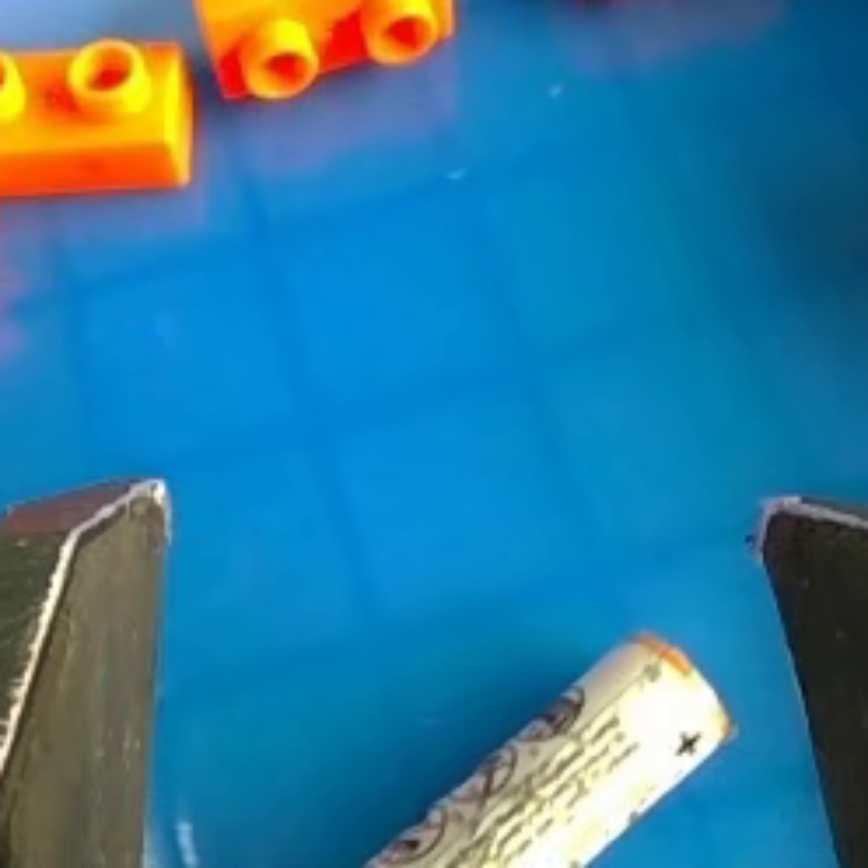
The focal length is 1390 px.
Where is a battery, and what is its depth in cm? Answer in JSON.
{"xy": [624, 733], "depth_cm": 12.4}
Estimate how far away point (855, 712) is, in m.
0.10
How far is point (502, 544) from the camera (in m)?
0.15
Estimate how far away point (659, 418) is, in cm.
15.1
